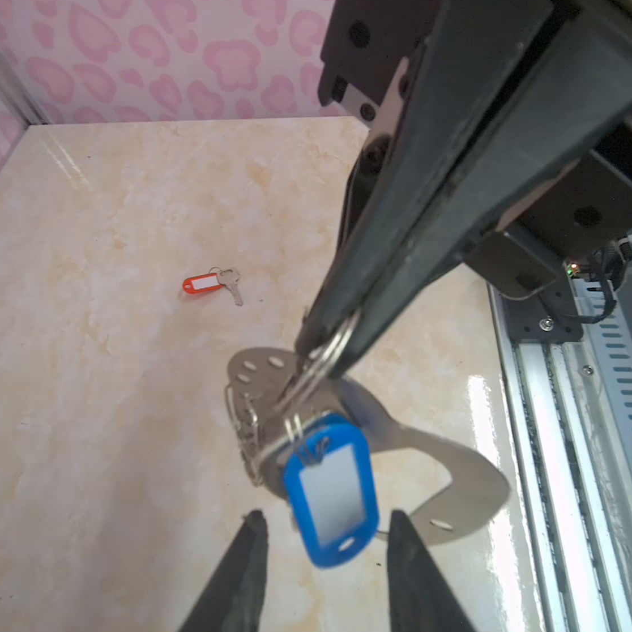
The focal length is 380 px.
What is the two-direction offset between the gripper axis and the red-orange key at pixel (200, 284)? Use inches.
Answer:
The alignment correction needed for the red-orange key at pixel (200, 284) in gripper coordinates is 5.4 in to the left and 3.3 in down.
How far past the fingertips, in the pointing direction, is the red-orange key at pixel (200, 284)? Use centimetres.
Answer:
The red-orange key at pixel (200, 284) is 35.4 cm ahead.
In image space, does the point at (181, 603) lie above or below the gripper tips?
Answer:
The point at (181, 603) appears below the gripper tips in the picture.
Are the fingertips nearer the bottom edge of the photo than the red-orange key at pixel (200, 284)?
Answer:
Yes.
